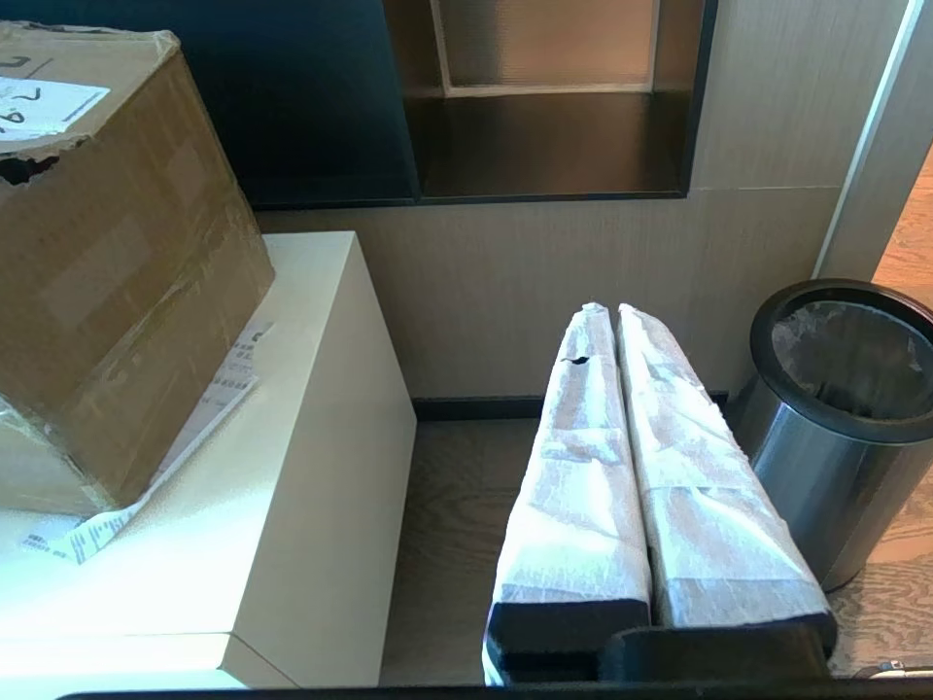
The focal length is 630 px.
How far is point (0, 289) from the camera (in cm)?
28.8
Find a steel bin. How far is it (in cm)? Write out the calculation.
Pixel: (839, 486)
Opposite edges: (753, 364), (921, 480)
Apparent size = √((921 − 753)² + (480 − 364)²) = 204 px
Actual size ≈ 19.3 cm
Distance from the camera = focal length × actual size / apparent size = 630 × 19.3 / 204 = 59.6 cm
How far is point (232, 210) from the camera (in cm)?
46.0
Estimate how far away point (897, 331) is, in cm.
66.1
